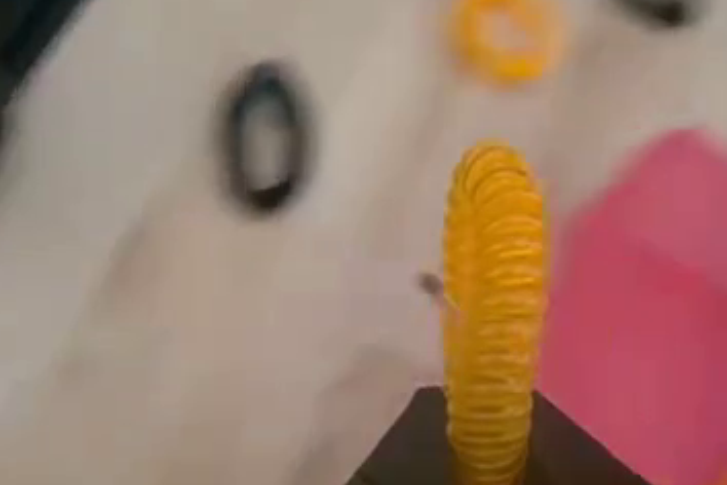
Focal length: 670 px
I need the width of the black spring keychain located at (261,196). Report lengths in centimetres. Answer: about 3.4 centimeters
Quick question, how long is the black spring keychain located at (261,196)? Report lengths in centimetres. Answer: about 6.3 centimeters
Checking: how far is the black spring keychain located at (261,196) from my camera right now? Report lengths in centimetres. Answer: about 26.2 centimeters
